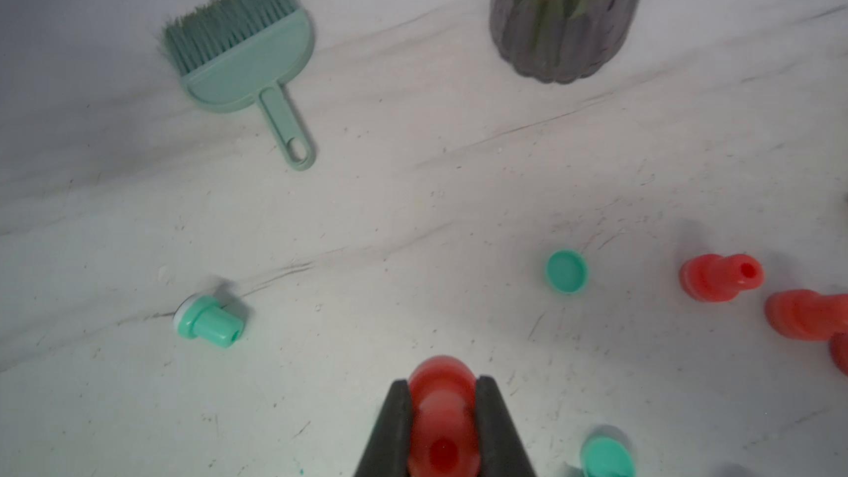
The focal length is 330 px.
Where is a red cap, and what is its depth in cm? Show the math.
Pixel: (715, 277)
Edge pixels: (722, 256), (722, 302)
Apparent span = 302 − 256 = 46 px
Physical span ≈ 2.7 cm
Depth = focal length × physical span ÷ apparent span = 330 × 2.7 ÷ 46 = 19.4 cm
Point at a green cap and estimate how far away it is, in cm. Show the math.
Pixel: (200, 318)
Edge pixels: (182, 304), (231, 344)
Apparent span = √((231 − 182)² + (344 − 304)²) = 63 px
Physical span ≈ 3.8 cm
Depth = focal length × physical span ÷ apparent span = 330 × 3.8 ÷ 63 = 19.9 cm
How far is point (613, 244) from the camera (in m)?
0.22
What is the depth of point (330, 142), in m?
0.26
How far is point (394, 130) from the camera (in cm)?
26.3
